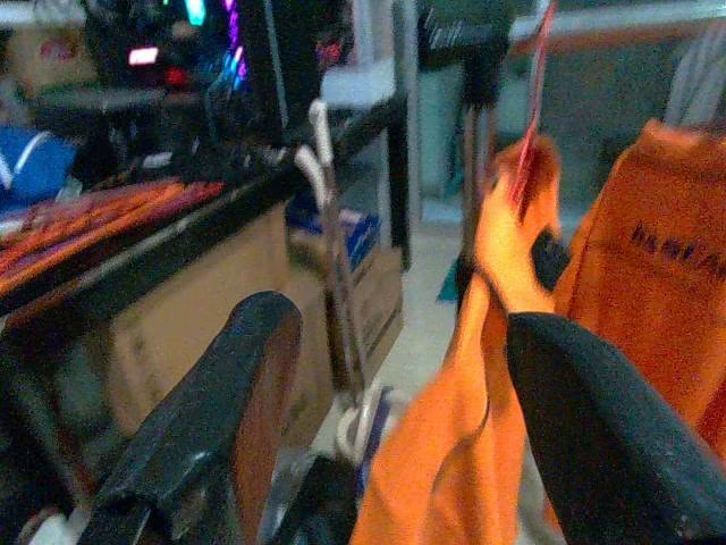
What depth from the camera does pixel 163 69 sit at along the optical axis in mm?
941

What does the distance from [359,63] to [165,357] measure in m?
0.917

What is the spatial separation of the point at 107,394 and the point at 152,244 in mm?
212

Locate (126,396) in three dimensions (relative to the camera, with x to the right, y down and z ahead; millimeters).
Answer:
(-342, 178, 654)

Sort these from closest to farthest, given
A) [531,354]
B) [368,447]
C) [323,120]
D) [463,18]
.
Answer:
[531,354] → [463,18] → [323,120] → [368,447]

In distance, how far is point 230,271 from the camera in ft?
2.758

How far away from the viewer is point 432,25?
272mm

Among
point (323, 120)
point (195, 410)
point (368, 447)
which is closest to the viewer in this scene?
point (195, 410)

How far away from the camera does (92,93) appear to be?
2.653ft

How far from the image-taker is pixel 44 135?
2.580ft

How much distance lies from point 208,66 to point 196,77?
0.105 ft

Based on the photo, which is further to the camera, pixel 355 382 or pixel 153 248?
pixel 355 382

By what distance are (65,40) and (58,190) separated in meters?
0.428

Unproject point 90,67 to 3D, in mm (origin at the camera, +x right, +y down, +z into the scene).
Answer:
(-598, -437, 992)

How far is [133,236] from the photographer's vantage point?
61.4 cm

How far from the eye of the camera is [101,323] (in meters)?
0.579

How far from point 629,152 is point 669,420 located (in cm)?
44.3

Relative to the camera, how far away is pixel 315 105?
0.784 m

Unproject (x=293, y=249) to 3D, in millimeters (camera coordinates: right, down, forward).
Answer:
(-179, -53, 1111)

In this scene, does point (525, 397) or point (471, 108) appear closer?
point (525, 397)

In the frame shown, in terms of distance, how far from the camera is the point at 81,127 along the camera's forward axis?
854 millimetres

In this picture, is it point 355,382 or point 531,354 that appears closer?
point 531,354

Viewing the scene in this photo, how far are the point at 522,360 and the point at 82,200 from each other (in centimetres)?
77.4
